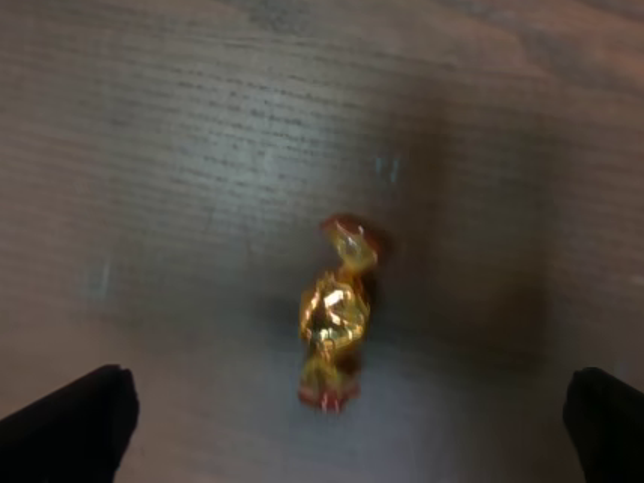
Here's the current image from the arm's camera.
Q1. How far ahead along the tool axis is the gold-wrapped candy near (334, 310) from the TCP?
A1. 40 mm

